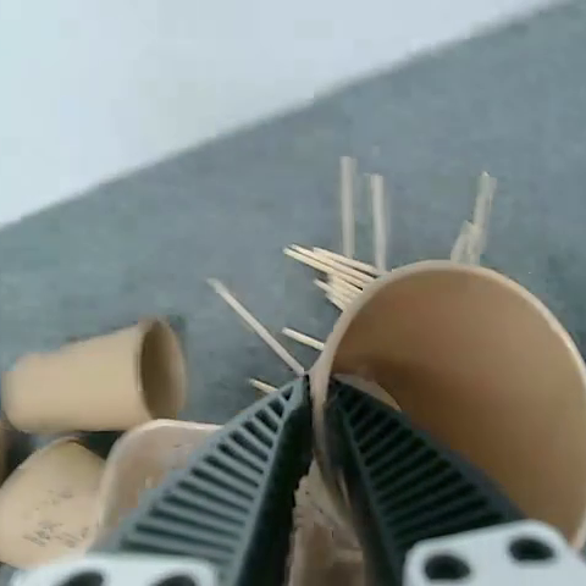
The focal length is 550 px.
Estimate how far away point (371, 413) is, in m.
0.112
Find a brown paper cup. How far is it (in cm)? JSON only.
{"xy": [121, 379], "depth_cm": 38.5}
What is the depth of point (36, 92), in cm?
44.4
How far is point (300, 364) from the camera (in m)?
0.449
